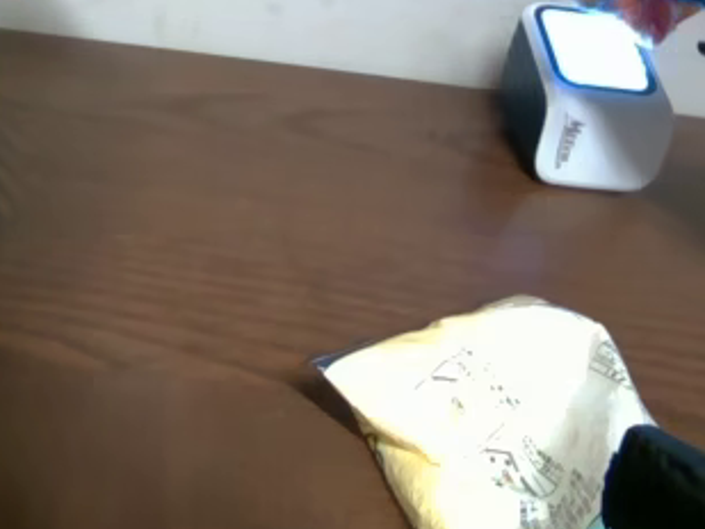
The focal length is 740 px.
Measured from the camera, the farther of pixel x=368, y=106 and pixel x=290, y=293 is pixel x=368, y=106.
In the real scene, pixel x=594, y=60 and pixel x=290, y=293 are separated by 28 centimetres, point to point.
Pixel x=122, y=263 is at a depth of 35 centimetres.
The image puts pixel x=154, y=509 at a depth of 26 centimetres.
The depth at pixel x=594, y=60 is 50 centimetres.
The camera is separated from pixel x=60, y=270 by 34 centimetres.
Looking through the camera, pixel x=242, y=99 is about 51 centimetres away.
